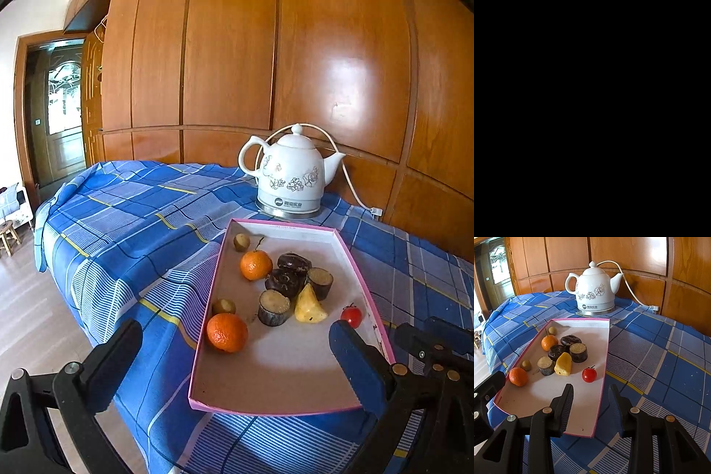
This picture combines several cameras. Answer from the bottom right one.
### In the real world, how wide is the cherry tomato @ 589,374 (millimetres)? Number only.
26

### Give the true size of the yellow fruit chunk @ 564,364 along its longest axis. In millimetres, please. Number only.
45

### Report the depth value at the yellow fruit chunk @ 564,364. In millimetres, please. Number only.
216

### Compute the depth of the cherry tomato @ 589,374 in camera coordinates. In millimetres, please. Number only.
204

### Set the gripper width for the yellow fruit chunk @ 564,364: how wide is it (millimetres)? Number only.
31

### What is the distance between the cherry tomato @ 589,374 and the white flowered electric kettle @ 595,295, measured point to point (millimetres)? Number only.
289

